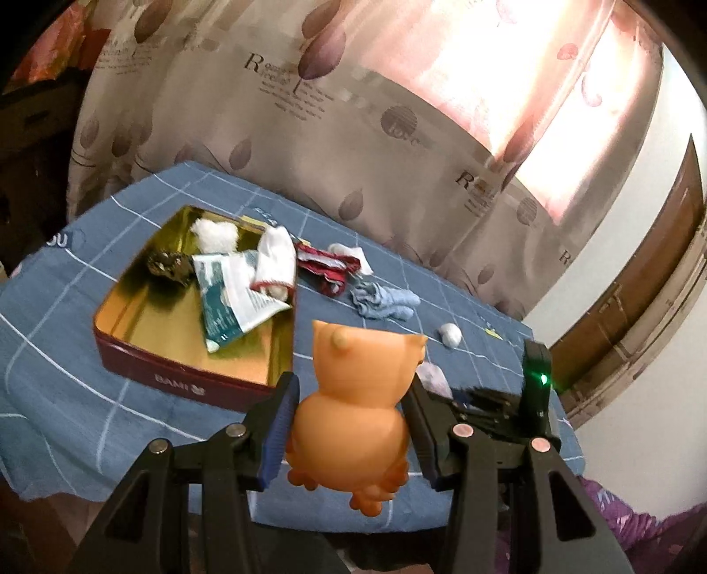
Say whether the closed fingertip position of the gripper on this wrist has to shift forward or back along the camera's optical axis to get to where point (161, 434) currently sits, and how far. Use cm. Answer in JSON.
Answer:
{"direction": "forward", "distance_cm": 2.6}

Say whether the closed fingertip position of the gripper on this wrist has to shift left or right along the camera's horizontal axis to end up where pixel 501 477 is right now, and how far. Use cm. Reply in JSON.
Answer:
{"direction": "right", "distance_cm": 4.7}

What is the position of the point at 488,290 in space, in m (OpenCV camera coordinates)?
(0.443, -0.045, 0.780)

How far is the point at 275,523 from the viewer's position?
0.15m

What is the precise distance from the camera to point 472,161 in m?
0.52

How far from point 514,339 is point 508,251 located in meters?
0.27

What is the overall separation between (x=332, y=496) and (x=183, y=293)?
0.25 metres

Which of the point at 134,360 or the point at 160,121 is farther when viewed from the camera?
the point at 160,121

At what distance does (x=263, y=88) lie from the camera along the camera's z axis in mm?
412

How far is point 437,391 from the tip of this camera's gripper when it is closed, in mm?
218

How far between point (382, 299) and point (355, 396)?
0.31 m

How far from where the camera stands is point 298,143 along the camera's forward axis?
493 mm

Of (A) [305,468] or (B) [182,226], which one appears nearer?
(A) [305,468]

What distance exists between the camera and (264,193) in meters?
0.54

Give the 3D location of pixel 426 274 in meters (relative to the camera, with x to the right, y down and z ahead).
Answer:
(0.202, -0.078, 0.679)

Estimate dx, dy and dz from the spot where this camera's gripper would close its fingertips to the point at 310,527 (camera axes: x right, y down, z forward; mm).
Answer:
(-30, 146, 34)

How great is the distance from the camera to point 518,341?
2.401 ft

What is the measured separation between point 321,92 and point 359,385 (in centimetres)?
54.9

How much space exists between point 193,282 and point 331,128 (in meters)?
0.41

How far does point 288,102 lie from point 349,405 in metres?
0.57

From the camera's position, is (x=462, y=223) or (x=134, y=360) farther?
(x=462, y=223)

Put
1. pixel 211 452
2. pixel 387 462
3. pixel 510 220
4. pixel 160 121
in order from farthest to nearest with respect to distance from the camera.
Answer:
1. pixel 510 220
2. pixel 160 121
3. pixel 387 462
4. pixel 211 452

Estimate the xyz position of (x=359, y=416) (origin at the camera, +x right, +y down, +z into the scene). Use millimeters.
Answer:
(4, 38, 88)

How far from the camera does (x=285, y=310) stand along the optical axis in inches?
11.07

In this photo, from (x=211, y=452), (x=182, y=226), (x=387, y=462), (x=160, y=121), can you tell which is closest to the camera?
(x=211, y=452)

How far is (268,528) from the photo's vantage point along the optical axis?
14.9cm

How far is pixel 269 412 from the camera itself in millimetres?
84
